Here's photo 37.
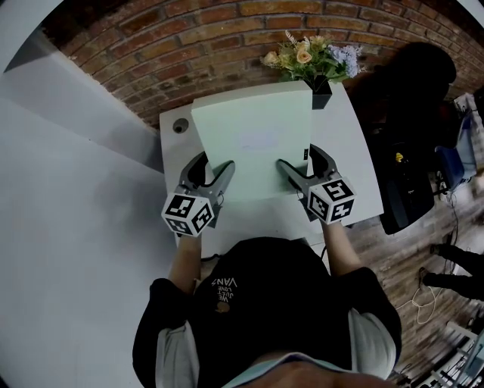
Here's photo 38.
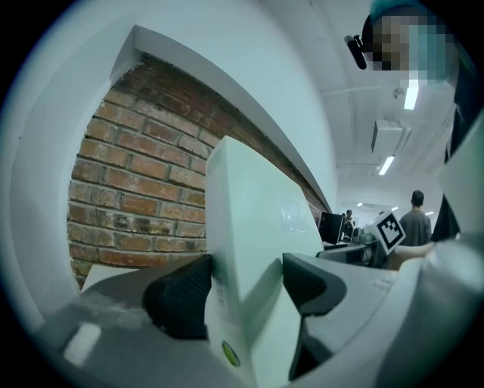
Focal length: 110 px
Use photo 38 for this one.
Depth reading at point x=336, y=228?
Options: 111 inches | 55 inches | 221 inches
55 inches
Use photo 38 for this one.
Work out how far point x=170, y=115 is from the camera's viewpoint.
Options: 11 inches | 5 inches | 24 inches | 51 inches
11 inches
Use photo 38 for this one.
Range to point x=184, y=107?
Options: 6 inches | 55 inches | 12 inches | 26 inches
12 inches
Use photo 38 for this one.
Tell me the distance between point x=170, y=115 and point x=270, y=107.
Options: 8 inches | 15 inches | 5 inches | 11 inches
15 inches
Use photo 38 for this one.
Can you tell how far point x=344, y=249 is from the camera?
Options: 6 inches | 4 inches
6 inches
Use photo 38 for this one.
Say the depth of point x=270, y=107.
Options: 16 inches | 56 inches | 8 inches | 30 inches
16 inches
